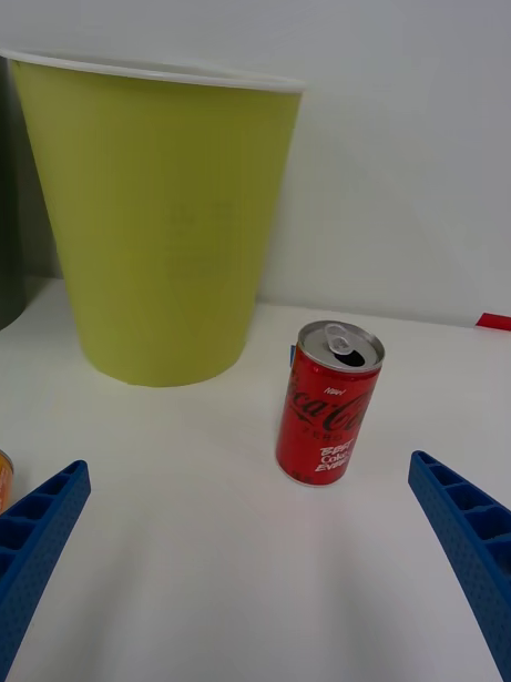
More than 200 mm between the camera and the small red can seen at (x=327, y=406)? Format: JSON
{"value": true}
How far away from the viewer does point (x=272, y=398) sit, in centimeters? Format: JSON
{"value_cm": 37.2}
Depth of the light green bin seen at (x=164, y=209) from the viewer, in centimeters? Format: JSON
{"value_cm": 27.3}
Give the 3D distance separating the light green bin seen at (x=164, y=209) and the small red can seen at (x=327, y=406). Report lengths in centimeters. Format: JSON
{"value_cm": 15.8}
